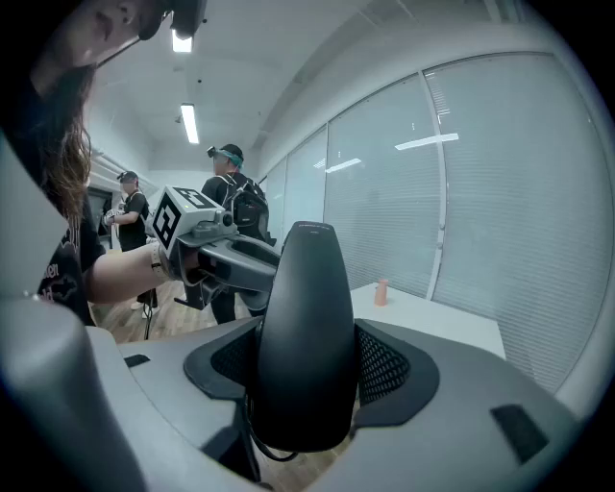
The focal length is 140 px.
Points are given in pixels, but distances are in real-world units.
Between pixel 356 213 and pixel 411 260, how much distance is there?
1.820 ft

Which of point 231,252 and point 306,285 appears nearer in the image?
point 306,285

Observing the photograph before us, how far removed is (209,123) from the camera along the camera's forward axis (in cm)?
230.3

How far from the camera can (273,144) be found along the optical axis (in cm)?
285.9

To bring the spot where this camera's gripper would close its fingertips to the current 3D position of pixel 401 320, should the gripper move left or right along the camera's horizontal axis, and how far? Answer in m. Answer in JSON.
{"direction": "right", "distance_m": 0.401}

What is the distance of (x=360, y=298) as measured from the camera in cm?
71.8

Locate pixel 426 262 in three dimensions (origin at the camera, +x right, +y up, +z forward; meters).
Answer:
(0.688, -0.110, 0.710)

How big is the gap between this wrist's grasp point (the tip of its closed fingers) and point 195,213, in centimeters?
14.6

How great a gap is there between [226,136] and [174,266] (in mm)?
4355

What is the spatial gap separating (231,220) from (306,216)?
1.605m

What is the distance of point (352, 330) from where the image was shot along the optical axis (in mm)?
90

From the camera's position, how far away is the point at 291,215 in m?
2.090

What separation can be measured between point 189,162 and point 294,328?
4.643 meters

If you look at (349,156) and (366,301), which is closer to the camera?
(366,301)

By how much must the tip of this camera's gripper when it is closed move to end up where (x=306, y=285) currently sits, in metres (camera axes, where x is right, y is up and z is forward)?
(0.005, 0.021, 0.001)

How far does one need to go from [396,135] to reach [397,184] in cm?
38.4

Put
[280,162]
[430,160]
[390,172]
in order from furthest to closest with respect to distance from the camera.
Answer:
[280,162], [390,172], [430,160]

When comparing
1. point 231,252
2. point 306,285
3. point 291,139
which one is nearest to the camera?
point 306,285

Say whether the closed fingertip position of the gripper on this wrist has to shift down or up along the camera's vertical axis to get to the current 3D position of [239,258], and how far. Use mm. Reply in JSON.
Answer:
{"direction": "up", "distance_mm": 39}

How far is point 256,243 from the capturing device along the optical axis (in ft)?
0.580

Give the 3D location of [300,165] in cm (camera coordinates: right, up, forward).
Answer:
(-11.4, 110.6, 190.2)

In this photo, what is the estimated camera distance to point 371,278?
1031 mm

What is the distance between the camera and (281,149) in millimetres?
2470

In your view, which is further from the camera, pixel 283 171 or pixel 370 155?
pixel 283 171

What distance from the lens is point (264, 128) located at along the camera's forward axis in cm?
285.3

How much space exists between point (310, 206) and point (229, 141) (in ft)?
11.346

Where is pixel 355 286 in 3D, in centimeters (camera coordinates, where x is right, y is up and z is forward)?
(39.1, -35.8, 115.8)
